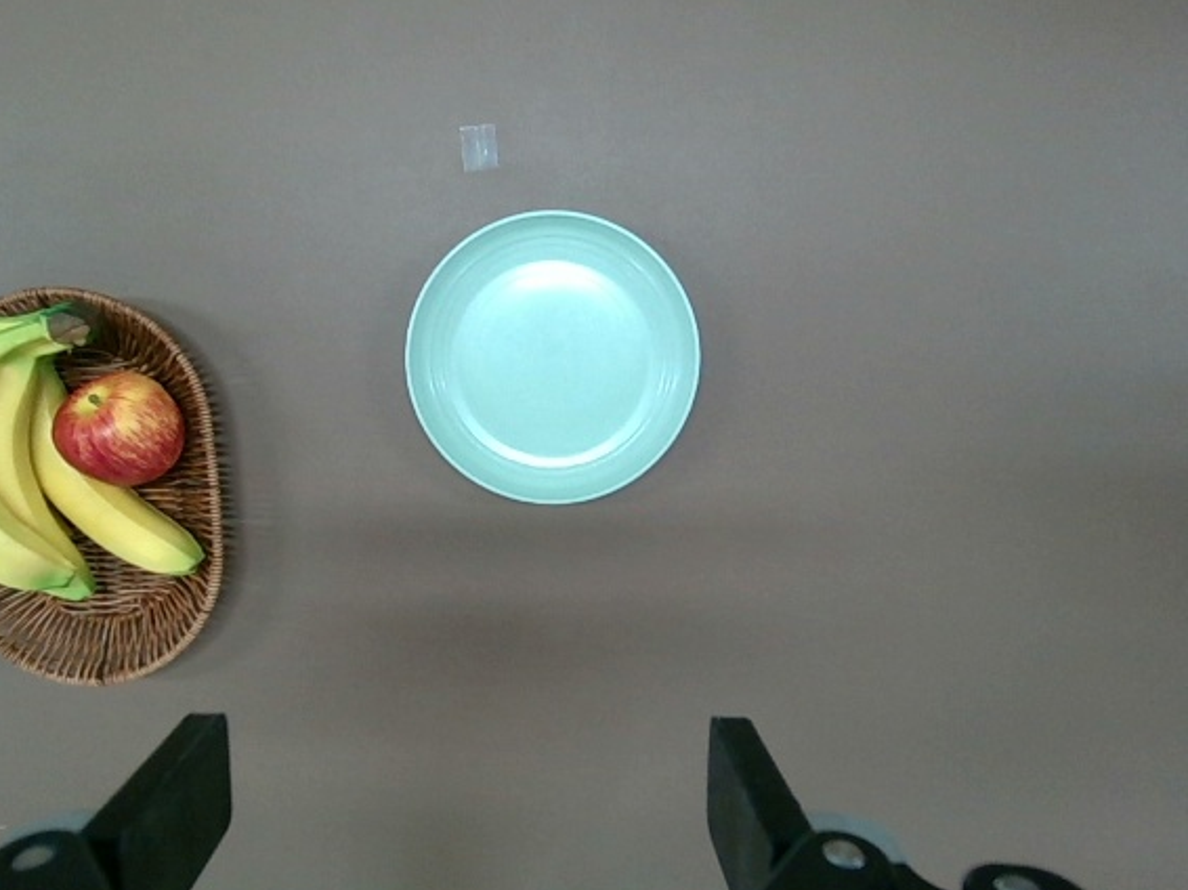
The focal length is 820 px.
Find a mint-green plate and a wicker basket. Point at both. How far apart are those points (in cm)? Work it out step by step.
Mint-green plate: at (550, 349), depth ≈ 56.7 cm
Wicker basket: at (118, 637), depth ≈ 58.8 cm
Offset in the image plane ≈ 37.6 cm
Depth offset = 58.8 − 56.7 = 2.1 cm
Distance = √(offset in the image plane² + depth offset²) = √(37.6² + 2.1²) = 37.7 cm
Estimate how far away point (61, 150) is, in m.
0.564
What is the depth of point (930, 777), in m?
0.596
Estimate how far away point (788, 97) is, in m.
0.546
